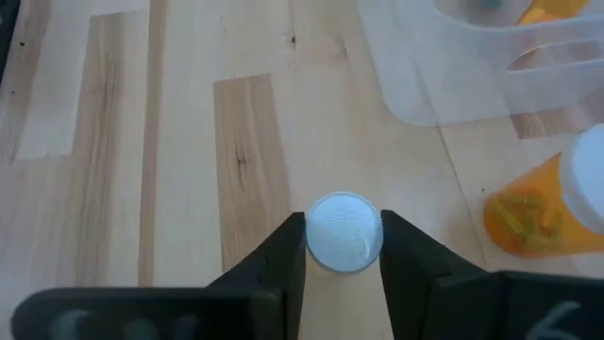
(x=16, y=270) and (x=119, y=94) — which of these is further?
(x=119, y=94)

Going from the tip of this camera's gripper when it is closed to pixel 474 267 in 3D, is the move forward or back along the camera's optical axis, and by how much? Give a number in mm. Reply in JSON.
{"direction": "back", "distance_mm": 44}

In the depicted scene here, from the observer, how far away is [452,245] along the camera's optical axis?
0.506 feet

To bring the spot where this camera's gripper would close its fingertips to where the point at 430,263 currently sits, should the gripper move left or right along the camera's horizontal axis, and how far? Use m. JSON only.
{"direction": "right", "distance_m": 0.017}

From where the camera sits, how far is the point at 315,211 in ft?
0.325

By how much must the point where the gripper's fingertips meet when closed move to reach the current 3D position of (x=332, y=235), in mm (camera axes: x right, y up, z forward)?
(-1, -2, -13)

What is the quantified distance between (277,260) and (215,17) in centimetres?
20.5

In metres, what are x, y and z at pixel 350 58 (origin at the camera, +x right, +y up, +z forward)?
(0.031, 0.075, 0.200)

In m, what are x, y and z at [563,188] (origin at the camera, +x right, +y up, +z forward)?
(0.091, -0.006, 0.105)

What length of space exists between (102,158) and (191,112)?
5.8 centimetres

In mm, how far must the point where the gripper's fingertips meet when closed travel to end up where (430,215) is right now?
76

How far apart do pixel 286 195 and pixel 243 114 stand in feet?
0.194

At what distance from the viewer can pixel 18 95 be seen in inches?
7.80

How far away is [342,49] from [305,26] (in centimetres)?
3.2

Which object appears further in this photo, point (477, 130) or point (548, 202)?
point (477, 130)

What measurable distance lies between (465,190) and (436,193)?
0.053ft

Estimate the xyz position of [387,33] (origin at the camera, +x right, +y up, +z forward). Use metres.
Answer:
(0.057, 0.094, 0.207)

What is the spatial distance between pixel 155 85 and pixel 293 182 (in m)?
0.113

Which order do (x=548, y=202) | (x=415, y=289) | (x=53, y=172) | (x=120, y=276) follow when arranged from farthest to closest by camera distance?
(x=53, y=172) → (x=120, y=276) → (x=548, y=202) → (x=415, y=289)

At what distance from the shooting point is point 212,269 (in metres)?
0.154

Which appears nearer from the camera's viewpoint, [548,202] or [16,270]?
[548,202]

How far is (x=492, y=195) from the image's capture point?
160 mm

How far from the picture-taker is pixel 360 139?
7.00 inches

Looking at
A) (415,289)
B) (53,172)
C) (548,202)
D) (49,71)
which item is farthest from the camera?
(49,71)

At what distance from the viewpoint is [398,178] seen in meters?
0.168

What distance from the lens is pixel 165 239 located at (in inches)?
6.33

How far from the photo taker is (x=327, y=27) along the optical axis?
0.690ft
